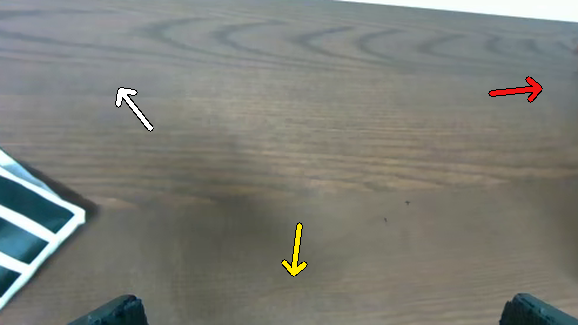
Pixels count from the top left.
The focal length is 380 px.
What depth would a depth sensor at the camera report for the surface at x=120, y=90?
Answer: 0.458 metres.
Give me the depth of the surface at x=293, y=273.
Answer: 0.370 metres.
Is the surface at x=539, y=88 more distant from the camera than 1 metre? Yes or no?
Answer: No.
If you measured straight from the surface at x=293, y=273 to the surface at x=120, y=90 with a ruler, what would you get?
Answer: 0.286 metres.
